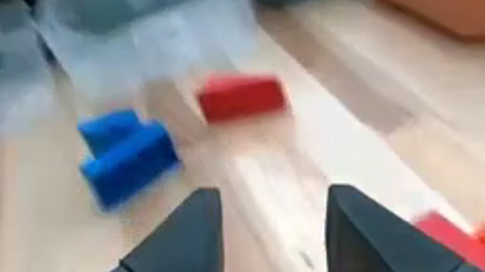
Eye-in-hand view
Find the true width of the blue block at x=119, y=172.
About 3.4 cm across.
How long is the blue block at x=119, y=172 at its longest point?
Best guess, 6.2 cm.
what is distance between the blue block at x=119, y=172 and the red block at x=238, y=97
Roughly 10.5 cm.
